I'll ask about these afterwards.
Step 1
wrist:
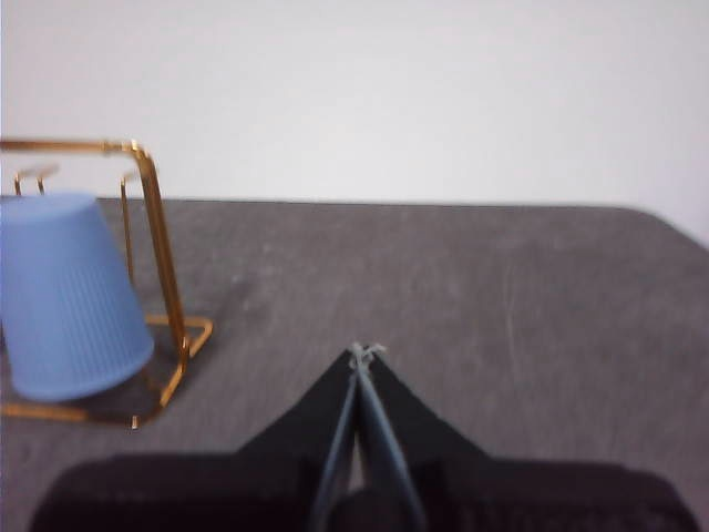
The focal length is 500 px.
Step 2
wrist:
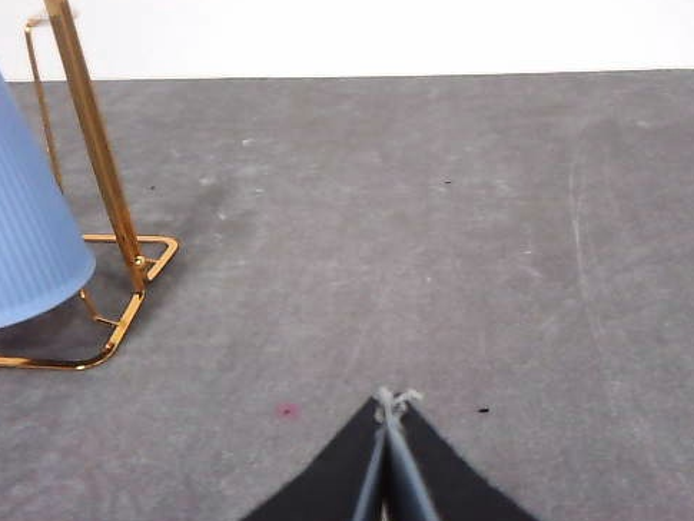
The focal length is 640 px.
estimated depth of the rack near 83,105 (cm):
32.2
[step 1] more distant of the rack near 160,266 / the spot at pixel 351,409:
rack near 160,266
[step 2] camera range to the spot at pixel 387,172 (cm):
51.2
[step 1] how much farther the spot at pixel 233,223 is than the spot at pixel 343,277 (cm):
14.4
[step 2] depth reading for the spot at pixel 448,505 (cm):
8.5
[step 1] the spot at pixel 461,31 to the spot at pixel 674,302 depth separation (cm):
19.0
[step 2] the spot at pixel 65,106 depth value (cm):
67.3
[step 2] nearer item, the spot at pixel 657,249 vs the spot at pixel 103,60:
spot at pixel 657,249
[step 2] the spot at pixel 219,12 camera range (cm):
71.3
